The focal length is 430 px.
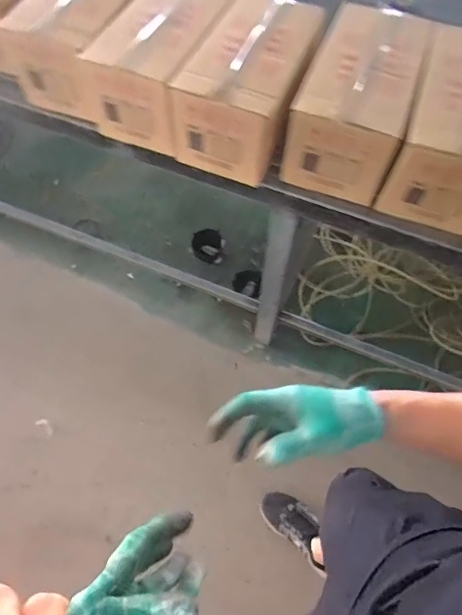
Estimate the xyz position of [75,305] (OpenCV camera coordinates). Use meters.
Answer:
(-0.561, -0.009, 1.558)

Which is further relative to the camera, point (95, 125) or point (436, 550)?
point (95, 125)

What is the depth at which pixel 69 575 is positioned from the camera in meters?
1.19

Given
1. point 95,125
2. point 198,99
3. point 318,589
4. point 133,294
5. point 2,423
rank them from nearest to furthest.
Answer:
point 198,99 < point 95,125 < point 318,589 < point 2,423 < point 133,294

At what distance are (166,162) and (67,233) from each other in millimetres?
793

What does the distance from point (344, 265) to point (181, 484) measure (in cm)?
89.8

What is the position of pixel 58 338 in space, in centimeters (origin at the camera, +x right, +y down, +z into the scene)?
(-61.0, 10.7, 152.7)

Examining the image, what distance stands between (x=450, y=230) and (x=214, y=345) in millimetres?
879

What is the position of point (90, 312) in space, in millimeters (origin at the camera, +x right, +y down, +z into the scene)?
(-503, 18, 1548)

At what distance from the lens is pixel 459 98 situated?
2.396 ft

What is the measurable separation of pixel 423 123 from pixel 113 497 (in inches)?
49.75

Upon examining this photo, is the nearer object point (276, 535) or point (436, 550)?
point (436, 550)

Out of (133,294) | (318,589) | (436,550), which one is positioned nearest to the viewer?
(436,550)

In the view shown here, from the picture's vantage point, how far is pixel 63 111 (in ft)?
2.95

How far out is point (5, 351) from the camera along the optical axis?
153.6 cm

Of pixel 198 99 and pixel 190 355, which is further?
pixel 190 355

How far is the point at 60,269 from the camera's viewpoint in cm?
160.7

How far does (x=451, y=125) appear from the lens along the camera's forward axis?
0.79 m

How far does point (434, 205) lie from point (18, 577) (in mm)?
1356

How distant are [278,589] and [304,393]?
103.4 cm

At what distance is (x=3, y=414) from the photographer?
1439 mm

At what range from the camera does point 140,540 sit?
296 millimetres

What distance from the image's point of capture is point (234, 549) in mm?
1252
